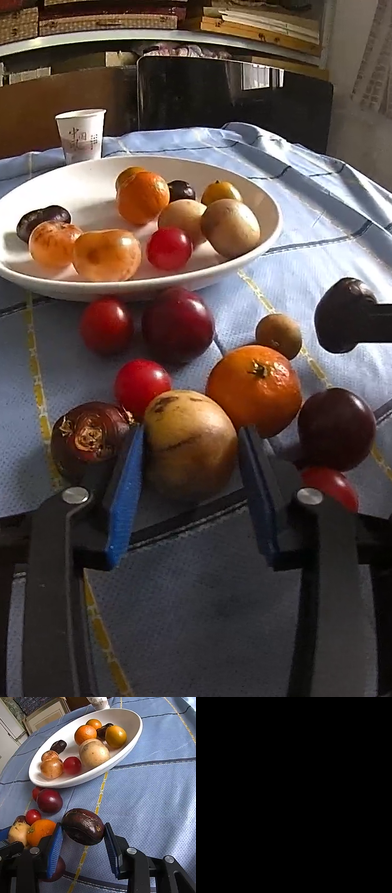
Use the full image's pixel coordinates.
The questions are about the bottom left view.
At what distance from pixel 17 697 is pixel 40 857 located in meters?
1.89

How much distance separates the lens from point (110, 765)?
0.17 m

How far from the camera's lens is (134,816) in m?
0.14

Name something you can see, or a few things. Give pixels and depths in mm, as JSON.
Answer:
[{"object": "dark brown wrinkled fruit", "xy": [83, 827], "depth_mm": 108}, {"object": "white oval bowl", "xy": [115, 759], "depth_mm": 160}]

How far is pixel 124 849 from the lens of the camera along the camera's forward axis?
0.08 m

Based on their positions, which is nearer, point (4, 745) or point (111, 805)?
point (111, 805)

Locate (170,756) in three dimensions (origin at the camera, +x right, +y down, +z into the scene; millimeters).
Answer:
(112, -57, 170)

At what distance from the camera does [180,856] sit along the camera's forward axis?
0.10 metres

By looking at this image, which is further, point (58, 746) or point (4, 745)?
point (4, 745)

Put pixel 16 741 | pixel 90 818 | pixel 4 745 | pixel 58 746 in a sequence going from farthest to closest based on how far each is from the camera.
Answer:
1. pixel 16 741
2. pixel 4 745
3. pixel 58 746
4. pixel 90 818

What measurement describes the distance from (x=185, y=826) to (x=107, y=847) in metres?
0.09

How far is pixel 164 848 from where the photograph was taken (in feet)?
0.36

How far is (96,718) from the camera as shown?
0.30 m

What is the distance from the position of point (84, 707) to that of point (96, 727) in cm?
36.1

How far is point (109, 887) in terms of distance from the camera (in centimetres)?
10.9

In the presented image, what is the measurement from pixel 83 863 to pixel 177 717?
332 millimetres

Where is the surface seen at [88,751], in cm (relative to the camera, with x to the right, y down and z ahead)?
(-1.2, -5.9, 17.0)

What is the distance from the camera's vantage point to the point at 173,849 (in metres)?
0.11
